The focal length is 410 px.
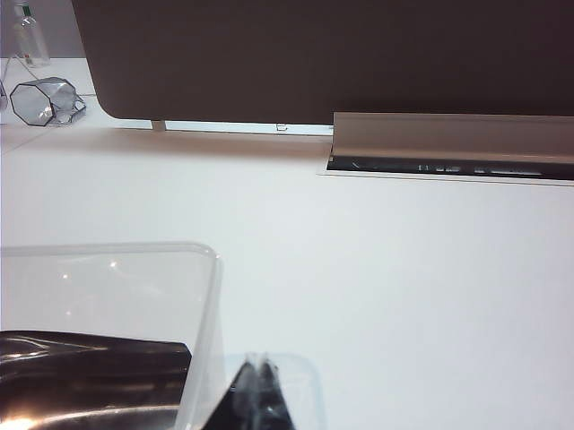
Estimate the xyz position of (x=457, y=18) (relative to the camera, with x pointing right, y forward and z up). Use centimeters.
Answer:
(21.5, 53.2, 25.4)

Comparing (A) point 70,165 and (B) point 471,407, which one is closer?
(B) point 471,407

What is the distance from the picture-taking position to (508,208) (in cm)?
46.4

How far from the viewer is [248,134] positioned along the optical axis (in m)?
0.710

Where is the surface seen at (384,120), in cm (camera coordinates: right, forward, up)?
(13.6, 60.5, 13.8)

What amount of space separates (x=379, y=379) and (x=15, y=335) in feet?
0.745

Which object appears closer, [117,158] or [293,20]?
[293,20]

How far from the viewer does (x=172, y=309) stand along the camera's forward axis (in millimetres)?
332

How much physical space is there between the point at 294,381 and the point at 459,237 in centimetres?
23.6

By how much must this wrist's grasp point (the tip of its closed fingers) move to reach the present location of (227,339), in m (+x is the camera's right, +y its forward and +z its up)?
(-0.039, 0.208, -0.057)

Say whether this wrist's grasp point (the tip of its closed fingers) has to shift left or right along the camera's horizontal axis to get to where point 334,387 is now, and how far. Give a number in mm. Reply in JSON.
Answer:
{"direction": "right", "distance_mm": 37}

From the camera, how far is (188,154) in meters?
0.631

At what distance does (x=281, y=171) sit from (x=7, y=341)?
385mm

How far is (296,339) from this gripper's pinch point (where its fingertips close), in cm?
21.5

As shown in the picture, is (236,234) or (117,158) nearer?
(236,234)

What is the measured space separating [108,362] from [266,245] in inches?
7.45

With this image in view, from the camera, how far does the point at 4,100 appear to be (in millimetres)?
772

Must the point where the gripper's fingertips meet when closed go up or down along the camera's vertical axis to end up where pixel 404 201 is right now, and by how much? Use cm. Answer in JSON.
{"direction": "up", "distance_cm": 5.2}

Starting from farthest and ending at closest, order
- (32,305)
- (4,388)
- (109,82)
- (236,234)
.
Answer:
(109,82) → (236,234) → (32,305) → (4,388)

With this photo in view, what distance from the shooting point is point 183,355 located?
0.260 meters

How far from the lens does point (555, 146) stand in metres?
0.579

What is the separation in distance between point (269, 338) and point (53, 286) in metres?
0.205

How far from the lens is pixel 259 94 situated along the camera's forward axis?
0.644 m

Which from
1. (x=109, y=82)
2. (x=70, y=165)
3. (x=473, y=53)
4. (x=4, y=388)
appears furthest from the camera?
(x=109, y=82)

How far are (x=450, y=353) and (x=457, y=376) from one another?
20 mm

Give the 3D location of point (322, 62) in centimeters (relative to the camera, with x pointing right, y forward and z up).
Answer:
(4.4, 59.7, 22.1)

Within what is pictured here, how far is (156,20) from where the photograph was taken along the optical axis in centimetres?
61.3
